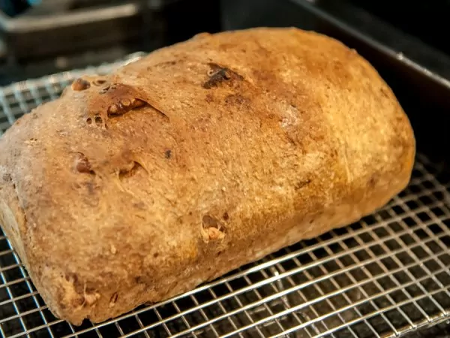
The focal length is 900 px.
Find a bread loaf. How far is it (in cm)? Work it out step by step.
Pixel: (195, 166)
Edge pixels: (3, 226), (396, 100)
Span in the image = sqrt((396 - 3)^2 + (226 - 100)^2) = 413 px
True span ≈ 20.0 cm
Depth = focal length * true span / span in the image = 900 * 20.0 / 413 = 43.6 cm
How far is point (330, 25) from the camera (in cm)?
55.2
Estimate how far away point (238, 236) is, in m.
0.442
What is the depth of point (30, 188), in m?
0.409
